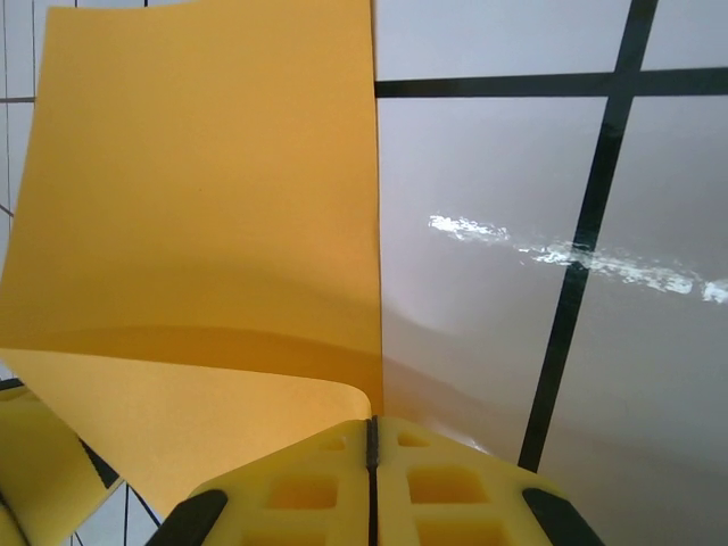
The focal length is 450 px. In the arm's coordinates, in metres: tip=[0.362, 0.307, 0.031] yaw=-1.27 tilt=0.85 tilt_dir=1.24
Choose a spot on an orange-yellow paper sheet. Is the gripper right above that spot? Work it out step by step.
Orange-yellow paper sheet: pixel (196, 226)
Spot straight below the gripper: (424, 422)
Error right in the picture ~ -0.077 m
Error up in the picture ~ 0.052 m
Picture right, in the arm's axes = (cos(yaw), sin(yaw)) = (cos(-1.27), sin(-1.27)) = (0.296, -0.955)
Picture up, in the arm's axes = (-sin(yaw), cos(yaw)) = (0.955, 0.296)
Move = error right * picture right + error up * picture up = -0.077 * (0.296, -0.955) + 0.052 * (0.955, 0.296) = (0.027, 0.089) m
Goal = tip + move = (0.362, 0.307) + (0.027, 0.089) = (0.389, 0.396) m
Length of the move = sqrt(0.027**2 + 0.089**2) = 0.093 m
Lined up (within 0.02 m)? 0.093 >= 0.02, so no
